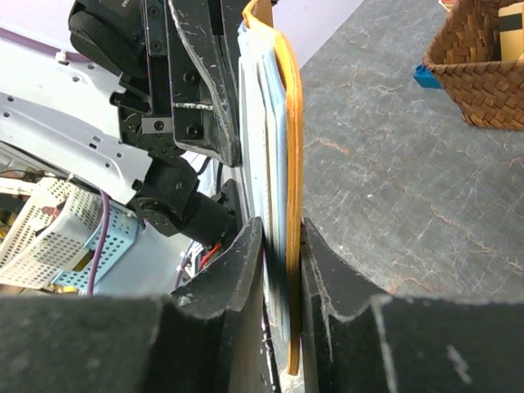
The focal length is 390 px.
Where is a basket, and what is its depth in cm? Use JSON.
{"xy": [32, 258], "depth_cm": 78.3}
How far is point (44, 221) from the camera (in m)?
0.86
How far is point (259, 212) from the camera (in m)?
0.13
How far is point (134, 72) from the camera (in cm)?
30.9
